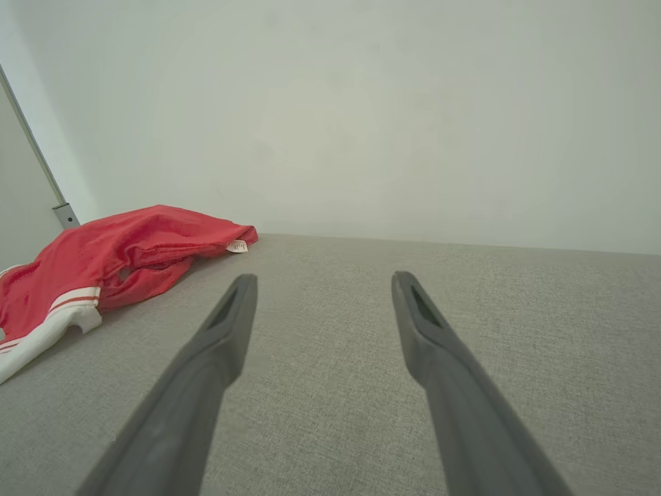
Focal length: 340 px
Find the distance between point 301,161 and point 597,189. In cm, please.
47.5 centimetres
Kindly provide the distance between point 66,78 and point 96,409. In cm, please.
97.4 centimetres
How far away from the viewer does point 425,255 sit (cm)?
38.0 centimetres
Please give distance of point 434,238 from point 425,255. In cm, please.
22.5 centimetres
Compute the depth of point 597,189 in camera coordinates. In cm, please.
45.0 centimetres
From the camera, how far is point 96,409 (cm)?
25.2 centimetres
Guess how far point 66,78 is from the lens. In cm, please.
88.1 centimetres
